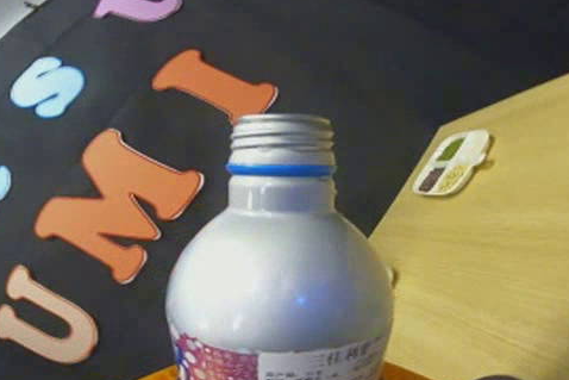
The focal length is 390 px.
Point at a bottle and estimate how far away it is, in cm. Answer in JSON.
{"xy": [281, 300], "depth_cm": 8.5}
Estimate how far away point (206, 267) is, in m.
0.094
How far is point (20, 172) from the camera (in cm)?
77.0
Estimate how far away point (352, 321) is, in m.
0.088
